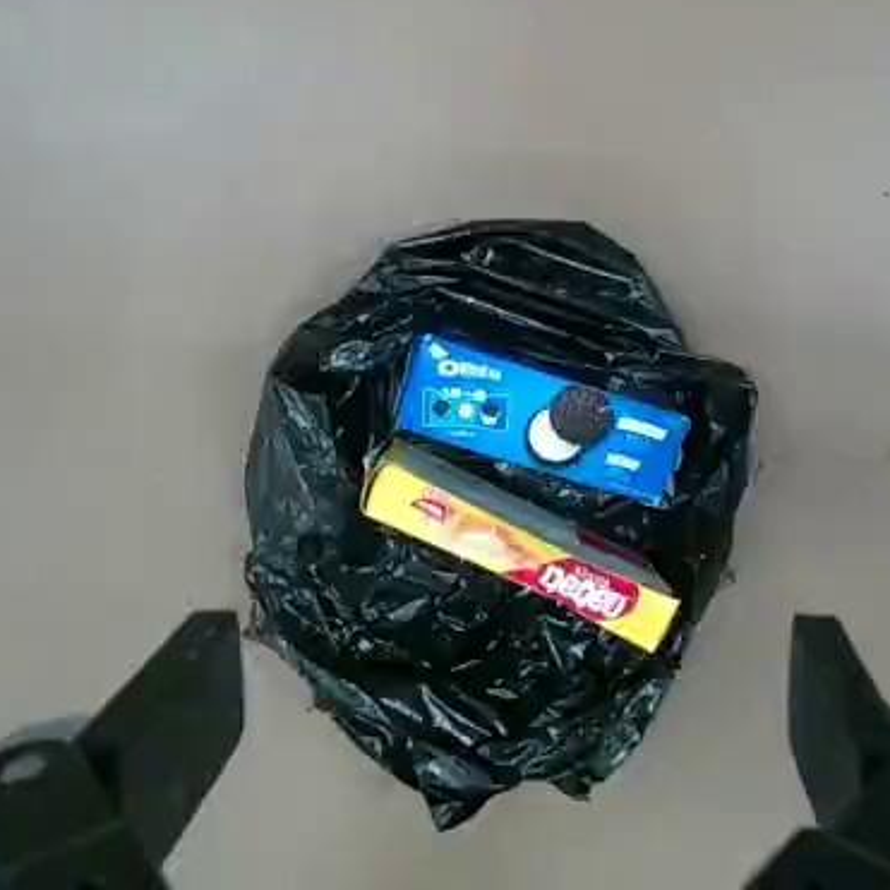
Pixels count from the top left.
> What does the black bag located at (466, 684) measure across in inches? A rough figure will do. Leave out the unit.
13
